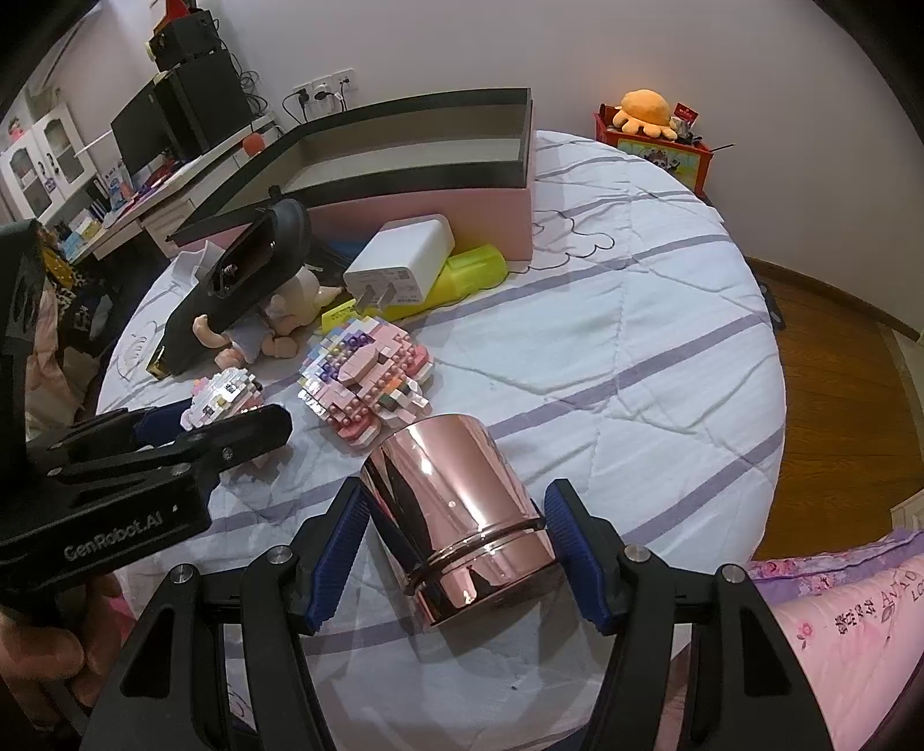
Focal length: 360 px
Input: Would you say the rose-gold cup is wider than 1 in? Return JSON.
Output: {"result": true}
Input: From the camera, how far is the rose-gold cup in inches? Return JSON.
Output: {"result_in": 3.2}
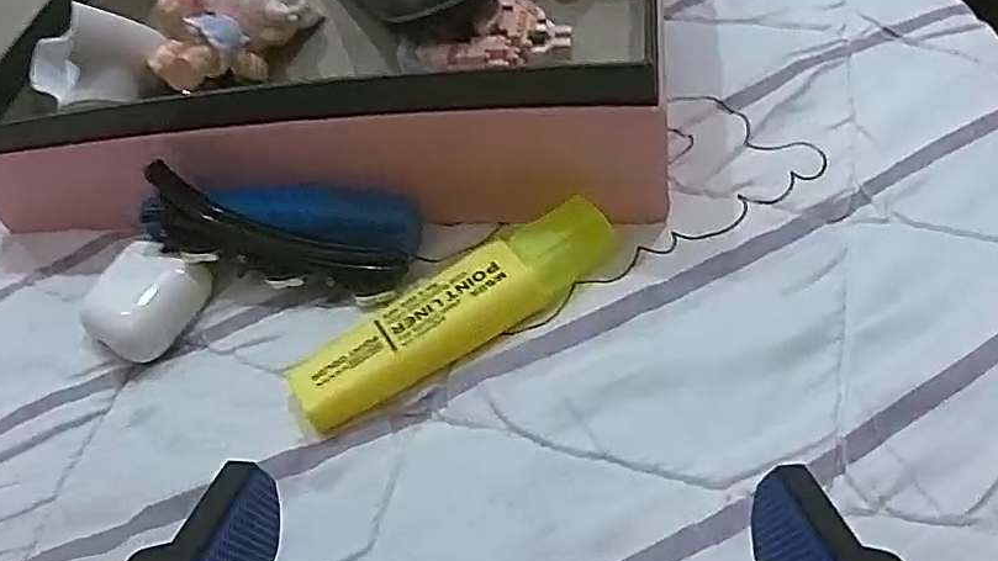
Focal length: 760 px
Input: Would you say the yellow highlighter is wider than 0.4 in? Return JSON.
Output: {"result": true}
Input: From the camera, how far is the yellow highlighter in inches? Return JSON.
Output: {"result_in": 8.3}
